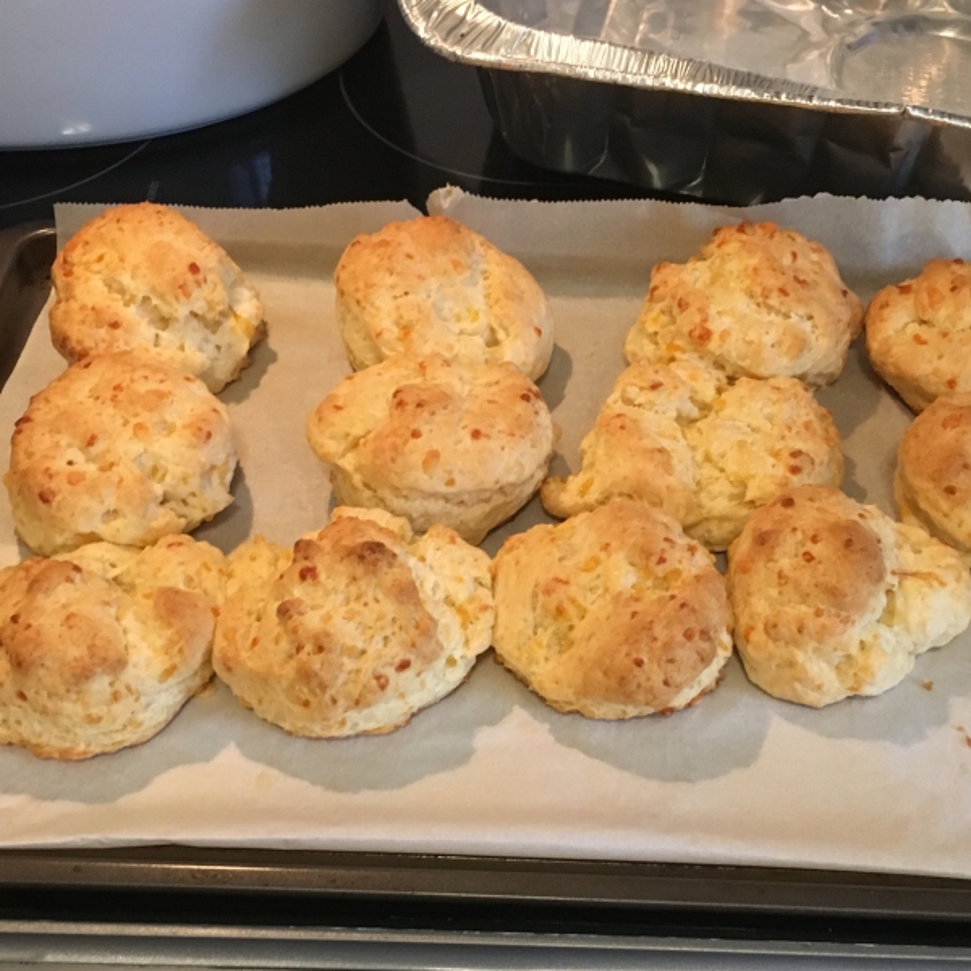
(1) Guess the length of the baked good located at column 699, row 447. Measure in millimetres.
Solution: roughly 83mm
